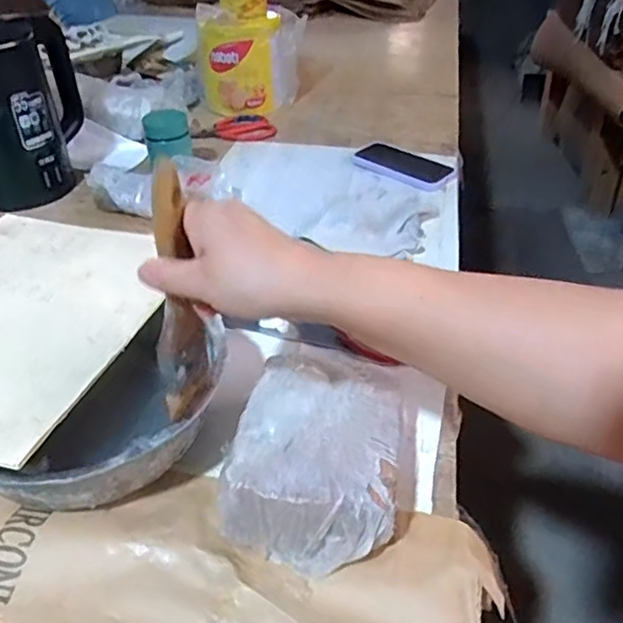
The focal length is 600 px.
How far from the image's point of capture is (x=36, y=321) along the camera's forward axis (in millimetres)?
494

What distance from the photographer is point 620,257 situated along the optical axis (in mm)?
2025

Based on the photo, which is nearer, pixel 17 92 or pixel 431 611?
pixel 431 611

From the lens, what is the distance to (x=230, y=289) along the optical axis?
341mm

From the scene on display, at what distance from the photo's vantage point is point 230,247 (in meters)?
0.342

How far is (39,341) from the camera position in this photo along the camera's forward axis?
47.3 cm

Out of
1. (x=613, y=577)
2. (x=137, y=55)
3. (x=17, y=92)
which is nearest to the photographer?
(x=17, y=92)

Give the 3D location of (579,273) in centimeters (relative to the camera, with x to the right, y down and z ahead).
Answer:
(100.3, -14.6, 227.2)

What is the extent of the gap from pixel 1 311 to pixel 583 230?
2116mm

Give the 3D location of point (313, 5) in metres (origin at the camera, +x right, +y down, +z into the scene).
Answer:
(0.006, -1.006, 1.922)

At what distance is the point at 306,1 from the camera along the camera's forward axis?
191.8cm

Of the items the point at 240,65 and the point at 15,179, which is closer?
the point at 15,179

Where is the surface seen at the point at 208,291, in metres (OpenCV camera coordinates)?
(-0.059, -0.012, 0.345)

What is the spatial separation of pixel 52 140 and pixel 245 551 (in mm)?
659

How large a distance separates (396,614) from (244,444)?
14.3 cm

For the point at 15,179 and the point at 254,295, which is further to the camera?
the point at 15,179

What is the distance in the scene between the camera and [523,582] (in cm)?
111.1

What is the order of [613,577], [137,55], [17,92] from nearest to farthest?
[17,92] → [613,577] → [137,55]

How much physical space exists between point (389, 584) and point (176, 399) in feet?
0.600

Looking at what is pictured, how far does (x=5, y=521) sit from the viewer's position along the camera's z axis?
1.413ft

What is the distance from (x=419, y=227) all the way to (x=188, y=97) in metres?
0.633

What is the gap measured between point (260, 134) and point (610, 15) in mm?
1319

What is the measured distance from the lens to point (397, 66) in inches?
63.47
